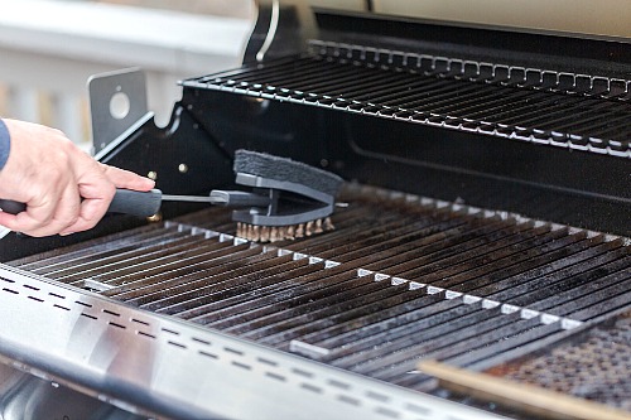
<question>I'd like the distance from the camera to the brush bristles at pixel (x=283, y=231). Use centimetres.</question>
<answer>164.4 centimetres</answer>
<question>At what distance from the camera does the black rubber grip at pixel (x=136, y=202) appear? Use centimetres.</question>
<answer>148.9 centimetres</answer>
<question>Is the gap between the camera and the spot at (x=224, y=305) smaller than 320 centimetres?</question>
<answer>yes</answer>
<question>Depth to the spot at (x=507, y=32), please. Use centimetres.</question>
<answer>161.9 centimetres</answer>
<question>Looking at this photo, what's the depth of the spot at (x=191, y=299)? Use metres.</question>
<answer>1.471 metres</answer>
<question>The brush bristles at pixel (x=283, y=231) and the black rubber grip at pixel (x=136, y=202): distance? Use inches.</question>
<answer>8.0 inches</answer>
